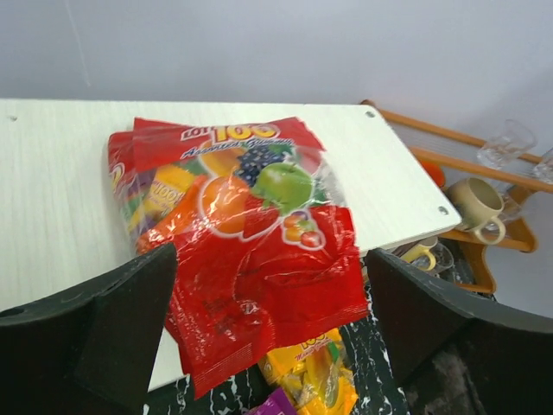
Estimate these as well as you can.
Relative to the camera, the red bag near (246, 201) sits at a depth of 20.1 centimeters.
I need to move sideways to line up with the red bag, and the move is 1.7 centimeters to the left.
